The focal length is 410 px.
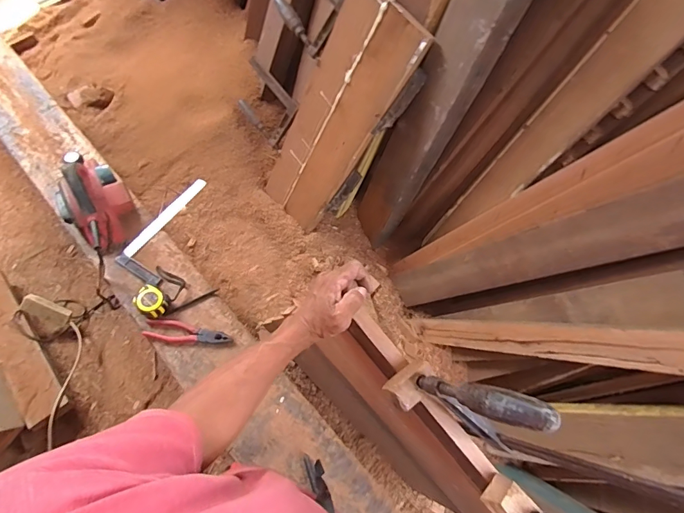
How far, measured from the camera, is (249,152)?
1.349 m

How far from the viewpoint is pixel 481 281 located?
1020 millimetres

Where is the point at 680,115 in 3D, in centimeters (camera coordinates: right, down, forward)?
(51.0, -21.2, 62.6)

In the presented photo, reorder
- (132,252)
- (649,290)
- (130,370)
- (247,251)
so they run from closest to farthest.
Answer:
(649,290)
(132,252)
(247,251)
(130,370)

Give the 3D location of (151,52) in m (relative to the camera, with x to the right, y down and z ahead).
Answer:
(-0.696, -0.745, 1.491)

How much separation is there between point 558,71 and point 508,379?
741 millimetres

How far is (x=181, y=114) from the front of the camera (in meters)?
1.359

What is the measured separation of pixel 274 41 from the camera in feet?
3.948

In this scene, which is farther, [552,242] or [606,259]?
[552,242]

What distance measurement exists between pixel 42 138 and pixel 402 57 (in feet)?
3.274

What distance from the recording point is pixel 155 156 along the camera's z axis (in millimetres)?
1347

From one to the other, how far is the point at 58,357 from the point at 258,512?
151.4 cm

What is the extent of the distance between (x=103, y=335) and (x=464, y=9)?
157.2 cm

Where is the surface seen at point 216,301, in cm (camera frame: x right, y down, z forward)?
(-29.4, 10.5, 95.8)

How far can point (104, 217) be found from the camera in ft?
3.182

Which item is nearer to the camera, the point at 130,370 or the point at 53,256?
the point at 130,370

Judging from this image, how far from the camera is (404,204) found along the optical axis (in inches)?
43.83

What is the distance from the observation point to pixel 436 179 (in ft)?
3.526

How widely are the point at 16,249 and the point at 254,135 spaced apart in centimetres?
116.3

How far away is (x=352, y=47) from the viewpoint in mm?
941

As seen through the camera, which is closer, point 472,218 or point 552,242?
point 552,242

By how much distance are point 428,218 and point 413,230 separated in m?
0.070

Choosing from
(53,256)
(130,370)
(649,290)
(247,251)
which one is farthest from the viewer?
(53,256)
